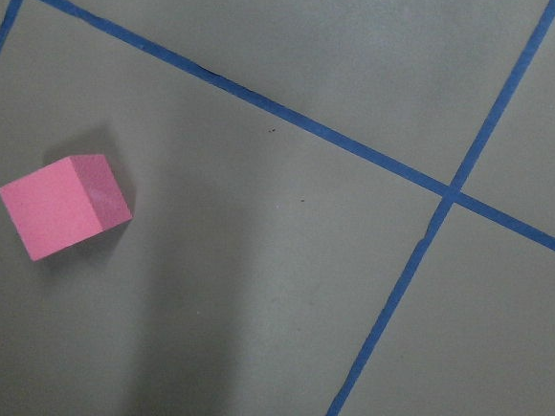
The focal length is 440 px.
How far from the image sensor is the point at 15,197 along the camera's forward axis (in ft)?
1.079

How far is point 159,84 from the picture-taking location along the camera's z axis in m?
0.370

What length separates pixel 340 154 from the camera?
1.222ft

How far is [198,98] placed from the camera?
37.1cm

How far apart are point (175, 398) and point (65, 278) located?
0.148 meters

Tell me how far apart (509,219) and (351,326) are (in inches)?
6.38

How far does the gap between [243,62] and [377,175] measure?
0.146 m

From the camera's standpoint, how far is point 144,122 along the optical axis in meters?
0.375

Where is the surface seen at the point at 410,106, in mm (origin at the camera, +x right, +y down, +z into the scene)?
(109, -84, 365)

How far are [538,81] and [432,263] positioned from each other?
0.171 meters

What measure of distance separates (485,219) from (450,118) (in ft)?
0.298

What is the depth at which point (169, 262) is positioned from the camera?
1.283 feet

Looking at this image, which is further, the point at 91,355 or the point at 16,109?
the point at 91,355

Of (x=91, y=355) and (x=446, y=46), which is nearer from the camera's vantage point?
(x=446, y=46)

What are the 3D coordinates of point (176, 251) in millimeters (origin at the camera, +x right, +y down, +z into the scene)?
(-89, 38, 389)

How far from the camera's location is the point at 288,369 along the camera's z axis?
0.400 metres

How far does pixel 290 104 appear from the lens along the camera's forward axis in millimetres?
368

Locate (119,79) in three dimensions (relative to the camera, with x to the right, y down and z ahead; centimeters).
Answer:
(-13.4, -10.8, 37.1)

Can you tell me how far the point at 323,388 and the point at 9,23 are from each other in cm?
41.8

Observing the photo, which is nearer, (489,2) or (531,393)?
(489,2)

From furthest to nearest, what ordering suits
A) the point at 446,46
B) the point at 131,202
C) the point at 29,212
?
1. the point at 131,202
2. the point at 446,46
3. the point at 29,212

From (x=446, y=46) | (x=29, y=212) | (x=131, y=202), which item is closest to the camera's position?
(x=29, y=212)

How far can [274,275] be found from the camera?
389 mm
